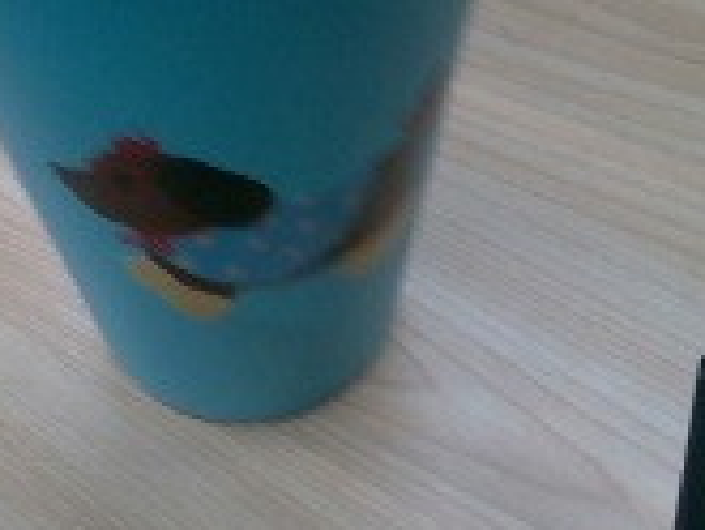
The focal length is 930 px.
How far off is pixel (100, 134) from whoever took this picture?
That's 11.0 centimetres.
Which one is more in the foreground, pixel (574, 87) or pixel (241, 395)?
Pixel (241, 395) is the nearer one.
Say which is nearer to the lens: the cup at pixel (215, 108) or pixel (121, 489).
That would be the cup at pixel (215, 108).
